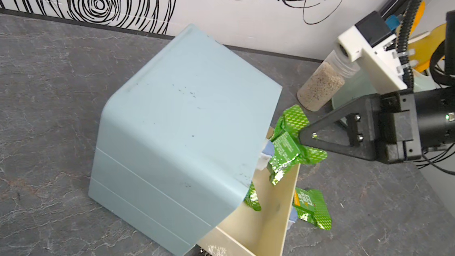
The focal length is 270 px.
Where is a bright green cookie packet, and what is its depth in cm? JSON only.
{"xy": [310, 205], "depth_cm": 44.1}
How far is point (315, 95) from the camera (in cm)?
60.0
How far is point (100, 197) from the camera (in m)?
0.309
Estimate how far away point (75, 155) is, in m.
0.353
